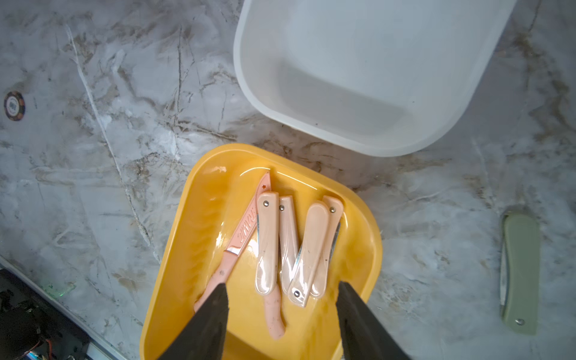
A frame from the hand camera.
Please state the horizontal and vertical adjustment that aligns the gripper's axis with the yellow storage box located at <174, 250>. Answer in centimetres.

left 10.1 cm and down 4.9 cm

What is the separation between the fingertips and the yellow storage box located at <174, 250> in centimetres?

around 13.5 cm

